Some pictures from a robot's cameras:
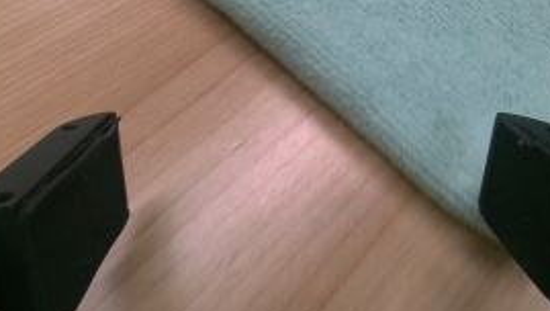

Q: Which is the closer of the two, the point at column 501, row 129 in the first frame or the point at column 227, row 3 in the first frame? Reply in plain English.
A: Weighing the point at column 501, row 129 in the first frame against the point at column 227, row 3 in the first frame for camera distance, the nearer is the point at column 501, row 129 in the first frame.
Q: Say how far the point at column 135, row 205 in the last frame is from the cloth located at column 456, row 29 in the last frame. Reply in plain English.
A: Measured in 3D, the distance from the point at column 135, row 205 in the last frame to the cloth located at column 456, row 29 in the last frame is 11.3 cm.
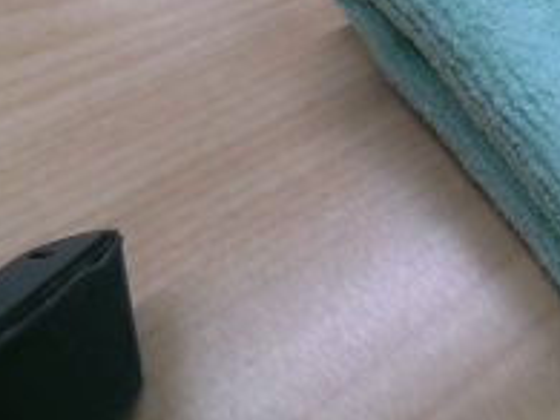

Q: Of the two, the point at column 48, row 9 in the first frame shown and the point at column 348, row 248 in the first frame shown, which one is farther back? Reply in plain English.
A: From the camera's viewpoint, the farther of the point at column 48, row 9 in the first frame shown and the point at column 348, row 248 in the first frame shown is the point at column 48, row 9 in the first frame shown.
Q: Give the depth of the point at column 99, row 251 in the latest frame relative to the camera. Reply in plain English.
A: Looking through the camera, the point at column 99, row 251 in the latest frame is about 8.3 cm away.
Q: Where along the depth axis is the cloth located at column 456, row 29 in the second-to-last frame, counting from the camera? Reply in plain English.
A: Along the camera's viewing axis, the cloth located at column 456, row 29 in the second-to-last frame is 14.3 cm out.
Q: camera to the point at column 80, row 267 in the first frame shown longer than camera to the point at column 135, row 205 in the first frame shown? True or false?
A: False
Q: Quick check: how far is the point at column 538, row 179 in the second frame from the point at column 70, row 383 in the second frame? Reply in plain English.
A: In the real scene, the point at column 538, row 179 in the second frame and the point at column 70, row 383 in the second frame are separated by 6.7 cm, point to point.
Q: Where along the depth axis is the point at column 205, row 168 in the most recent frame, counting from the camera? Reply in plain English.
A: The point at column 205, row 168 in the most recent frame lies at roughly 11.6 cm from the camera.
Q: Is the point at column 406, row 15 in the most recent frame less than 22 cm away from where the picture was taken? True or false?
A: True
